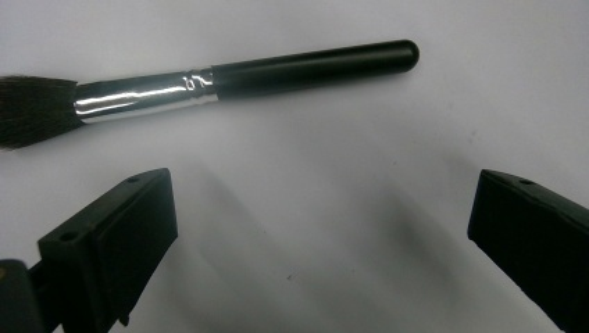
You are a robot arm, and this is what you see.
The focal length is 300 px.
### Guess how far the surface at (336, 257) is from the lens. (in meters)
0.109 meters.

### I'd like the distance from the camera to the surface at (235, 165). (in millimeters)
110 millimeters.

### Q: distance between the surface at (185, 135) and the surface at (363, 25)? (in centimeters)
8.1 centimeters.

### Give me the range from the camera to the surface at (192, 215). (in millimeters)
107 millimeters.

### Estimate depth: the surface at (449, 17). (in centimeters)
12.2 centimeters.

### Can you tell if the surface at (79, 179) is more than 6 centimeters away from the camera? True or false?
True.

